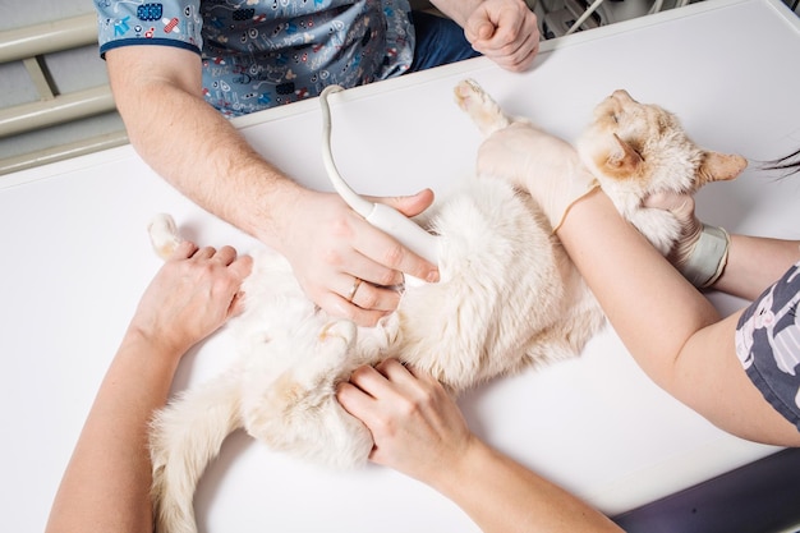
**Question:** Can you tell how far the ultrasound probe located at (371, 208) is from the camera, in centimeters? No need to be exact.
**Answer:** 63 cm

